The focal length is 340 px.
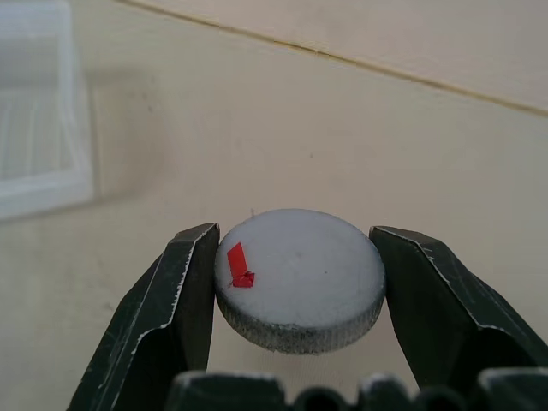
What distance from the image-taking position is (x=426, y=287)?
7.0 centimetres

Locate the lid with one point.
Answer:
(300, 277)

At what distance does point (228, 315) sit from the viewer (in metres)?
0.081

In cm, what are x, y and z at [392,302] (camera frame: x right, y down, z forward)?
(3.1, 2.5, 8.6)

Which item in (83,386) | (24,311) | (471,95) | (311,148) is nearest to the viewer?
(83,386)

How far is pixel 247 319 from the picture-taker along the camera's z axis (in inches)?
2.97

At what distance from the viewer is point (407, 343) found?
0.260 ft

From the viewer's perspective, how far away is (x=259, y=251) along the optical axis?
90 mm

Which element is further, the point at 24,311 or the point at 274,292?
the point at 24,311

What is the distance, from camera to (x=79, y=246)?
140 millimetres

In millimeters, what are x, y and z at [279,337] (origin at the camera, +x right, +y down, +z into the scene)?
(2, 29, 73)

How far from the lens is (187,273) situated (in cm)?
6.8

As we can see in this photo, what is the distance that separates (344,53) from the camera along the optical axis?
0.238m

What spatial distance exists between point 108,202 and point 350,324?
12.1 cm

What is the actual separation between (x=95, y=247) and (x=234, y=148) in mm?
80

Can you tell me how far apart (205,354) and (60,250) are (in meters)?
0.096

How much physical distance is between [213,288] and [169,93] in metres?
0.145

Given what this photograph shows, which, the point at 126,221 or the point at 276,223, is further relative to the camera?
the point at 126,221
